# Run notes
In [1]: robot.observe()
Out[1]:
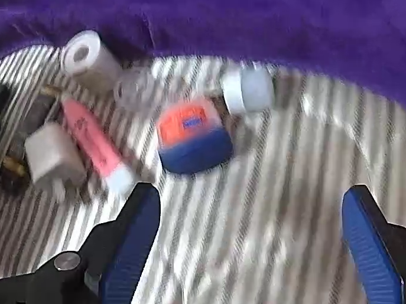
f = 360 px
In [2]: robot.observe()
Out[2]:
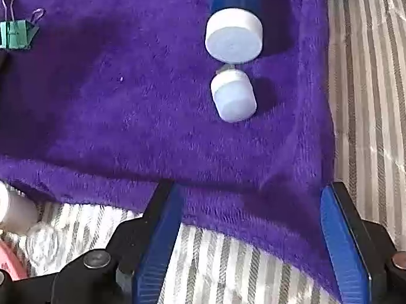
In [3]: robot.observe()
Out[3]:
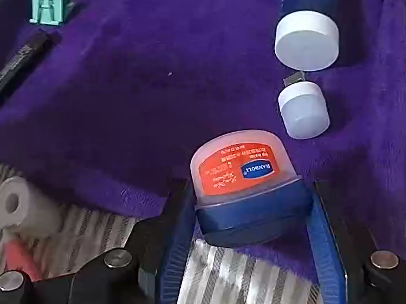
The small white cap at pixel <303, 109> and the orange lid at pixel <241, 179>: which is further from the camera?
Of the small white cap at pixel <303, 109> and the orange lid at pixel <241, 179>, the more distant from the viewpoint is the small white cap.

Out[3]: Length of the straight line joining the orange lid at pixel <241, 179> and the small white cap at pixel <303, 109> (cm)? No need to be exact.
The distance from the orange lid at pixel <241, 179> to the small white cap at pixel <303, 109> is 7 cm.

